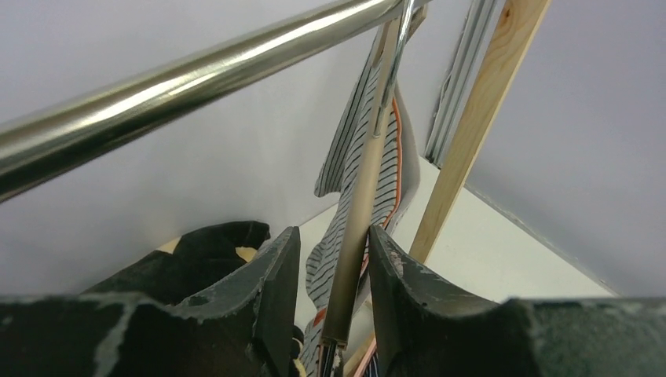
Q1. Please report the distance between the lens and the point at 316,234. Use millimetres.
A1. 709 mm.

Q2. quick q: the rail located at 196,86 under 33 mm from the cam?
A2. No.

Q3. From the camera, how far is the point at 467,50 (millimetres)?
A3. 702 mm.

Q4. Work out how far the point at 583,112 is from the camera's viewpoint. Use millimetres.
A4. 607 mm.

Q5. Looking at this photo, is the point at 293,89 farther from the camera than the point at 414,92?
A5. No.

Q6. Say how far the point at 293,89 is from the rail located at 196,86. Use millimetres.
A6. 455 mm.

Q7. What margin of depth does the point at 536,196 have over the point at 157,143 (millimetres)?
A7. 343 mm.

